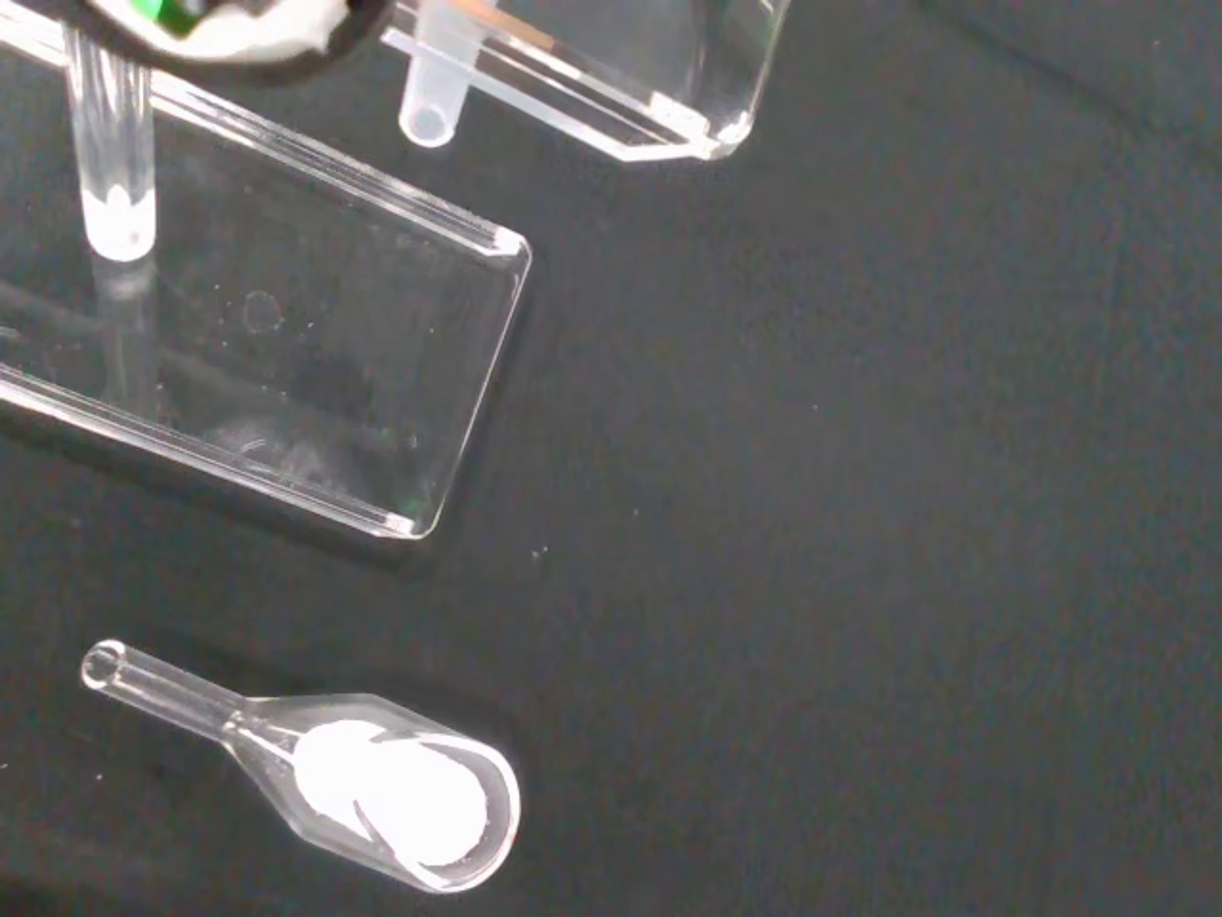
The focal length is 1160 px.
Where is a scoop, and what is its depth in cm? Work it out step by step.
Pixel: (384, 784)
Edges: (84, 656), (513, 843)
Apparent size = sqrt((513 - 84)**2 + (843 - 656)**2) = 468 px
Real size ~ 11.0 cm
Distance = focal length * real size / apparent size = 1160 * 11.0 / 468 = 27.3 cm
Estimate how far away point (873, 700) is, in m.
0.345
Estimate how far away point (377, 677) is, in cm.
29.7
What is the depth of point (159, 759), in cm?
27.4
